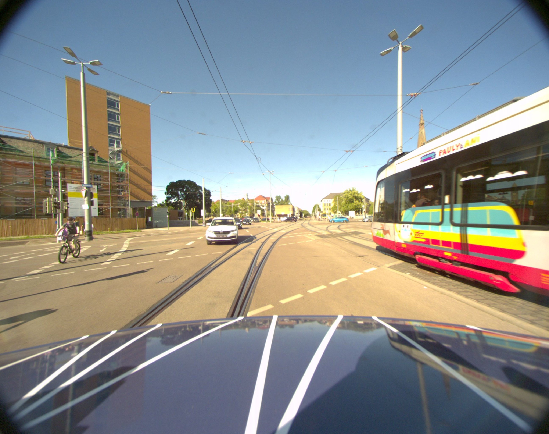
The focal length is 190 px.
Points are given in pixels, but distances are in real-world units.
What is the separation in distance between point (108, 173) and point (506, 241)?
4419 cm

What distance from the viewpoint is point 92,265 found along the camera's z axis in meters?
7.78

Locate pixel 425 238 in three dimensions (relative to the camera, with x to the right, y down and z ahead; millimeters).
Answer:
(3704, 480, 4754)

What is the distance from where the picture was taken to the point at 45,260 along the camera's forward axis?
9033 millimetres

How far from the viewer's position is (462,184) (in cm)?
391

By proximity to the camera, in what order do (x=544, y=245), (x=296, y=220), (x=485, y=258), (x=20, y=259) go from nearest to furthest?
1. (x=544, y=245)
2. (x=485, y=258)
3. (x=20, y=259)
4. (x=296, y=220)

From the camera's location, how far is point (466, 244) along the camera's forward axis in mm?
3754

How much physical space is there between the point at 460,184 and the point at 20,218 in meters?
45.1

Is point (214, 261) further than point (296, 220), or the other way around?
point (296, 220)

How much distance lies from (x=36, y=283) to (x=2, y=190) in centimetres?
3456

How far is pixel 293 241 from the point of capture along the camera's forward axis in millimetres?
13185

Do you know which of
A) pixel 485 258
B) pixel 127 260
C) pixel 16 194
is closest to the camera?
pixel 485 258

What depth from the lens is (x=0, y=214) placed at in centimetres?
2552

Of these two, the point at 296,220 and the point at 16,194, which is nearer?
the point at 16,194

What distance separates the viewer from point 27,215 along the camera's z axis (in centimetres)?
2716

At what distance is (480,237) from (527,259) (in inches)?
27.7

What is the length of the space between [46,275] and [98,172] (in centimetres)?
3449

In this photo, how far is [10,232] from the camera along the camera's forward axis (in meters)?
22.4

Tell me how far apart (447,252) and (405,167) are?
2.57 metres

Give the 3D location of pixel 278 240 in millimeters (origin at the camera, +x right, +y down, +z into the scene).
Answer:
(231, 1517, 13867)

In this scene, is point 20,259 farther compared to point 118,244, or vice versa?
point 118,244

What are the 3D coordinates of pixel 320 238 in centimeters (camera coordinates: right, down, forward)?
(331, 143, 1404)

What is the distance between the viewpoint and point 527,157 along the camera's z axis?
2859 mm
